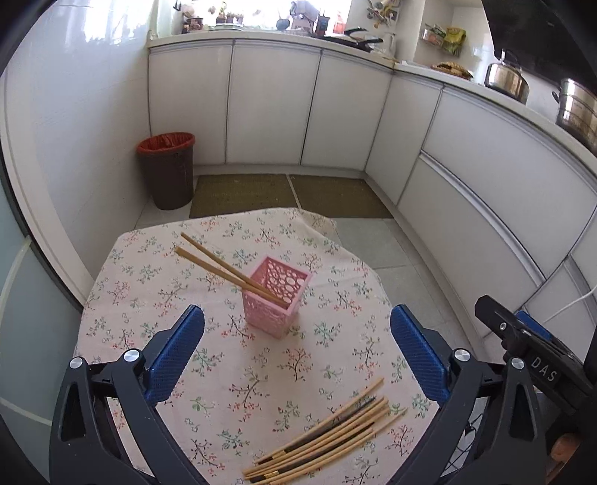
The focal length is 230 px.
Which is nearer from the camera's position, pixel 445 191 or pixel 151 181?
pixel 445 191

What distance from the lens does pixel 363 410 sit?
0.273 m

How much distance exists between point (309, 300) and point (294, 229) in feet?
0.613

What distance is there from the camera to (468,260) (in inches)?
25.86

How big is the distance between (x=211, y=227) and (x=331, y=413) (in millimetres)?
439

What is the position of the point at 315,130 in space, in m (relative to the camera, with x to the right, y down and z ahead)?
(0.087, -0.589, 1.097)

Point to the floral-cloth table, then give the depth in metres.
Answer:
(148, 291), 0.361 metres

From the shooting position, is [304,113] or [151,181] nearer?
[151,181]

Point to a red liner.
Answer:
(166, 142)

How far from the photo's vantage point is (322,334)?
367mm

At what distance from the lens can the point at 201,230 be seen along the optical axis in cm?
48.6

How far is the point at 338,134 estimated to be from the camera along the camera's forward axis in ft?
3.722

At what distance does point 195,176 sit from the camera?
1.153 metres

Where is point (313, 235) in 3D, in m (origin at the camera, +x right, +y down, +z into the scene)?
(0.036, -0.020, 0.530)

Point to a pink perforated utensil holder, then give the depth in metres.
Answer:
(268, 315), 0.309 metres

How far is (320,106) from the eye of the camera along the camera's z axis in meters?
1.003

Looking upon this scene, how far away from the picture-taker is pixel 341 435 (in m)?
0.241

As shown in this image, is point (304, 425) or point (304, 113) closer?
point (304, 425)

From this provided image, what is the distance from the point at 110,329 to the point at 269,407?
0.302 meters

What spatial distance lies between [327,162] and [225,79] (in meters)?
0.720
